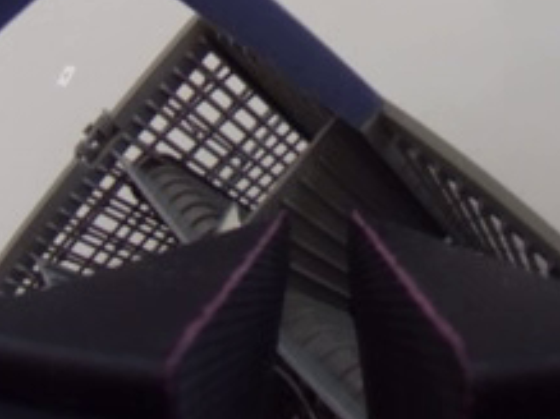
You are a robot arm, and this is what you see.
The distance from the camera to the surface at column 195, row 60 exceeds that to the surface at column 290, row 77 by 72 millimetres.
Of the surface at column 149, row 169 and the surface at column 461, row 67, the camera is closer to the surface at column 149, row 169.
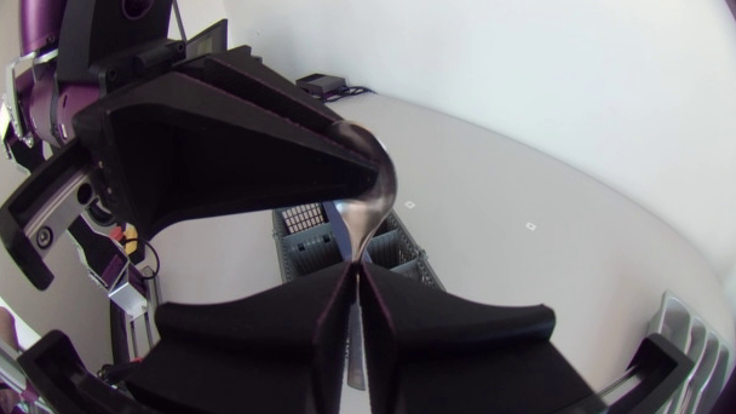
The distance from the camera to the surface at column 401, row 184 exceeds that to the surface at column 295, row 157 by 493 millimetres.
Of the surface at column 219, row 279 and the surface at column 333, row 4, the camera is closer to the surface at column 219, row 279.
